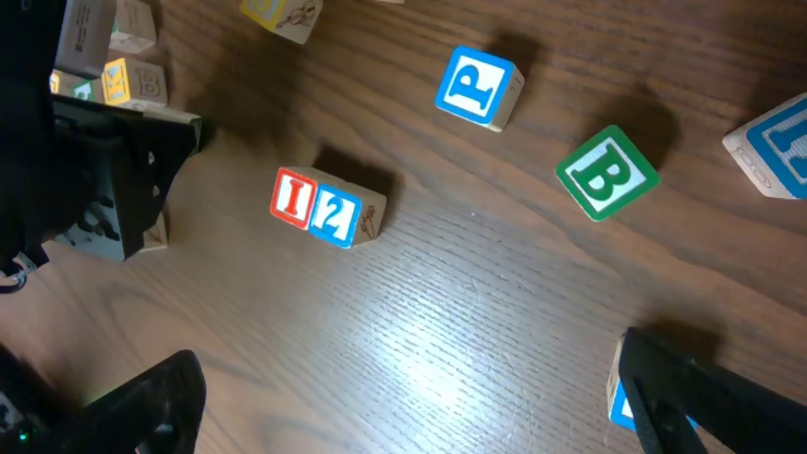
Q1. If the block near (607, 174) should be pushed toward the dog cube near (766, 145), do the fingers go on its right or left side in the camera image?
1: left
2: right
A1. 1

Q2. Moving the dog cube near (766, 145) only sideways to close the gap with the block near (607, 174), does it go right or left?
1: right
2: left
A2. 2

